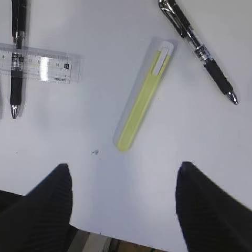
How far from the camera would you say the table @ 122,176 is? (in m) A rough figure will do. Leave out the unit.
0.30
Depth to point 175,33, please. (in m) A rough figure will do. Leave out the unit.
0.27
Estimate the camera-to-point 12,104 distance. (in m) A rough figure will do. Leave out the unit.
0.29
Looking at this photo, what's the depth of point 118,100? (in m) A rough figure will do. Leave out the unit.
0.29
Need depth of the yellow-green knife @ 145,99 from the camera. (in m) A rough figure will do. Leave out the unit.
0.28
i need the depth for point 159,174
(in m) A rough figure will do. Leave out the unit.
0.30
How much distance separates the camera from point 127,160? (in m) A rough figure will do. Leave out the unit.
0.30
